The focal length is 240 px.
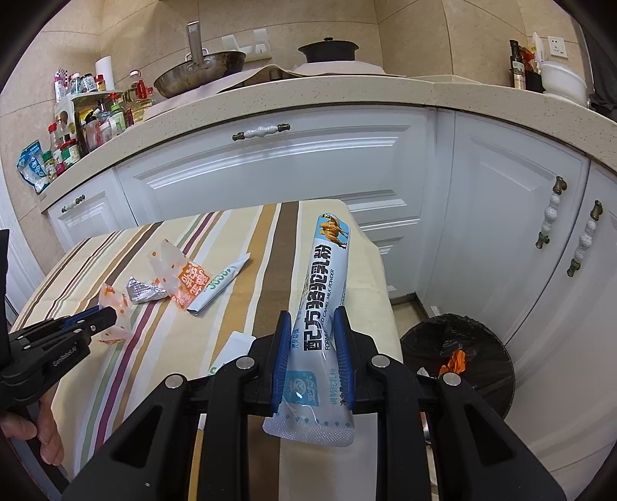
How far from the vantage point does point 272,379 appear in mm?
73

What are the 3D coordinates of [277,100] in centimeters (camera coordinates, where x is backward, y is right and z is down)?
(-38.0, -6.5, -30.7)

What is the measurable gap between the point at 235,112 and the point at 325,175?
9.54 inches

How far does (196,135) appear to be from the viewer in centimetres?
40.4

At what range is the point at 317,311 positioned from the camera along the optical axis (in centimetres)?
11.6

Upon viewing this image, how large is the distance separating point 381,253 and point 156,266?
1.943 ft

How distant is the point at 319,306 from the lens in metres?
0.117

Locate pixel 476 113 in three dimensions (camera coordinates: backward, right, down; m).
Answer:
(-0.316, 0.328, -0.289)

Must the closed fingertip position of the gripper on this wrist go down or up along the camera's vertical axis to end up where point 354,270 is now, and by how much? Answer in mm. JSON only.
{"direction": "up", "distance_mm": 25}

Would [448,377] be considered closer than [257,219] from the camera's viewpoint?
Yes

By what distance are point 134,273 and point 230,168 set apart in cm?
30.2

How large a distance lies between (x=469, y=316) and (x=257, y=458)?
568mm

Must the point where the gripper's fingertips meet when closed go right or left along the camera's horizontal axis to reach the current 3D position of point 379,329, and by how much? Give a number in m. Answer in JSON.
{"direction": "right", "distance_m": 0.052}

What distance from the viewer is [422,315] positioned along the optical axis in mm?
800

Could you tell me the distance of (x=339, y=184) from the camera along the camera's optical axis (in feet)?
1.735

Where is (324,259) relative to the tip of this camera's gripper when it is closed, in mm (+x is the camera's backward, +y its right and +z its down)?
(-3, 6, -36)

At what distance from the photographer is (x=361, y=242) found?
0.898 feet

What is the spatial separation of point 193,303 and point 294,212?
8.13 inches

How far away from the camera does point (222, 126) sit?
1.323 feet

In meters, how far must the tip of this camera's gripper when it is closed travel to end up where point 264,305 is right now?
0.090

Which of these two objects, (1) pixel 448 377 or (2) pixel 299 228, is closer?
(1) pixel 448 377

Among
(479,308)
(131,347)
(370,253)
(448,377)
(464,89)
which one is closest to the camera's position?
(448,377)

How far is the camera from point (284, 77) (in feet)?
1.365

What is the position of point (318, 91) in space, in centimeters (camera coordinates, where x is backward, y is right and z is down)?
(-37.8, 1.4, -32.6)

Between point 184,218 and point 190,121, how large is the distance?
201 millimetres

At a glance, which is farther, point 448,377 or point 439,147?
point 439,147

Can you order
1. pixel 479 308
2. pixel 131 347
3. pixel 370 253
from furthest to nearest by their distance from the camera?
1. pixel 479 308
2. pixel 370 253
3. pixel 131 347
